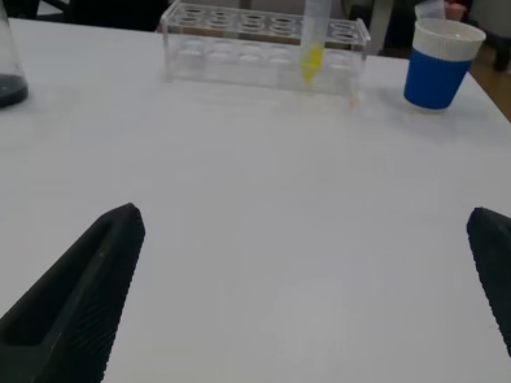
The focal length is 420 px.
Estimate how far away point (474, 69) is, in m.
2.752
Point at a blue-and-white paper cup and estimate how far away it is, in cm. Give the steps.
Location: (449, 39)
Endpoints: (410, 60), (468, 69)
Span in pixels = sqrt((468 - 410)**2 + (69 - 60)**2) = 59 px
Physical span ~ 6.5 cm
Depth = focal length * physical span / span in pixels = 420 * 6.5 / 59 = 46.3 cm
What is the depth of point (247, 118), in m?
0.465
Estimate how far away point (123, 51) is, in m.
0.571
